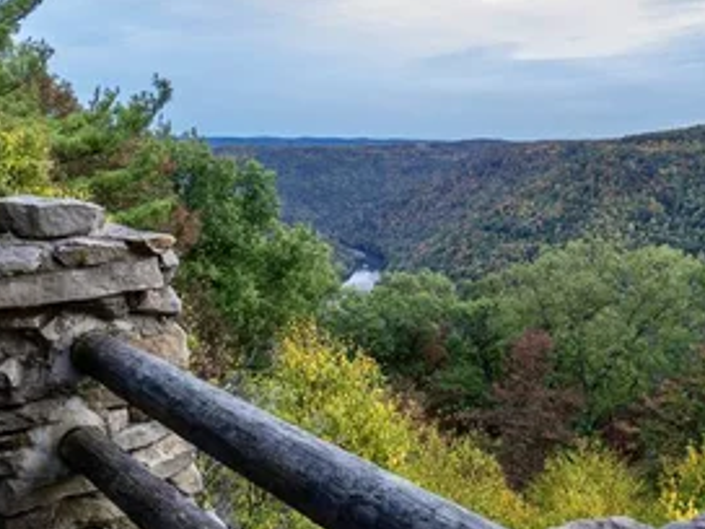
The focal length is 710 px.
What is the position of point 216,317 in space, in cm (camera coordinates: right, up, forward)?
(-323, -132, 1660)

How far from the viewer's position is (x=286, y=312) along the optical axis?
20.9m

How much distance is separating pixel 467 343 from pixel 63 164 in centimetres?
1929

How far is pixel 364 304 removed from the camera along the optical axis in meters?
30.7

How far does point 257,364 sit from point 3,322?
15485 millimetres

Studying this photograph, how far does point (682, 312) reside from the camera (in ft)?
81.1

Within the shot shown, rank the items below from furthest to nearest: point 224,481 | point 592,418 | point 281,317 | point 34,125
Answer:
point 592,418 → point 281,317 → point 34,125 → point 224,481

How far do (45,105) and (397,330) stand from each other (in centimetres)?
1625

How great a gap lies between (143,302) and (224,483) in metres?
3.26

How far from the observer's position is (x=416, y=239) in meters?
66.5

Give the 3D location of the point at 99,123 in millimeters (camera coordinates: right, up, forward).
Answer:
(-5110, 2781, 14526)

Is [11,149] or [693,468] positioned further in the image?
[693,468]

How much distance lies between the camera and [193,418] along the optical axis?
2111 millimetres

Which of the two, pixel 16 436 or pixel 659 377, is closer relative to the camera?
pixel 16 436

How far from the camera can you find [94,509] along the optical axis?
2.79 meters

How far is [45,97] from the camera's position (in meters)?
20.0

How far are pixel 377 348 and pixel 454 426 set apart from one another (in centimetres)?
492

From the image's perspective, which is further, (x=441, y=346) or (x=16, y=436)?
(x=441, y=346)

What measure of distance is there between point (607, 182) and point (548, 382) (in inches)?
1268

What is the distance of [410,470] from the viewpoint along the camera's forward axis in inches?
456

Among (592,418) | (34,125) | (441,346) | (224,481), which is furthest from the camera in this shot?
(441,346)

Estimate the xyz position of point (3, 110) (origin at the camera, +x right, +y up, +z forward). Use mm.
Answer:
(-5661, 2444, 11680)

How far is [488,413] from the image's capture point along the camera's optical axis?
24.4m
